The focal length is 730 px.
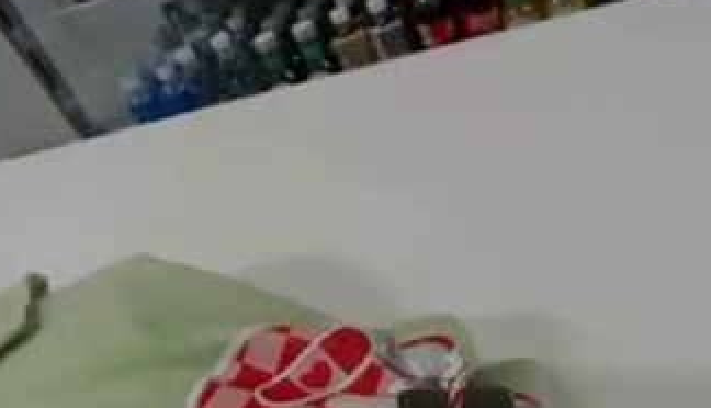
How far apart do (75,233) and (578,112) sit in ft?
0.93

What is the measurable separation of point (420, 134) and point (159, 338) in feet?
0.51

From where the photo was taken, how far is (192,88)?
1.38 m

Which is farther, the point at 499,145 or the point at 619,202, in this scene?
the point at 499,145

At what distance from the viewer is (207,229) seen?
0.37 m

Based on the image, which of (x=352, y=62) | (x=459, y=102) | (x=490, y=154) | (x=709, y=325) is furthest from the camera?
(x=352, y=62)

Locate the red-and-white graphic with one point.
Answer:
(303, 380)

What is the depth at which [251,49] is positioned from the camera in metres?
1.34

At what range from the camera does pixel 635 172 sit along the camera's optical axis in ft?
0.90

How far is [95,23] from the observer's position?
4.387ft

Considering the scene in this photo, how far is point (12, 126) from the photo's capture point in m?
2.37

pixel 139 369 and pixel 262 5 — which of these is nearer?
pixel 139 369

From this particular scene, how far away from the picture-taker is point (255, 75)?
1346 mm

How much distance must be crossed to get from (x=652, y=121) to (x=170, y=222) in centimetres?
24.5

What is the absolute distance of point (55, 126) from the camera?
232.4cm

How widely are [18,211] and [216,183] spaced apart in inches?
6.21

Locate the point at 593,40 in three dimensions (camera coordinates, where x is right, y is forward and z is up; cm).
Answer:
(12.1, 36.2, 8.3)

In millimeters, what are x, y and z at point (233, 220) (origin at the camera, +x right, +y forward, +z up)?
(-59, 368, -9)
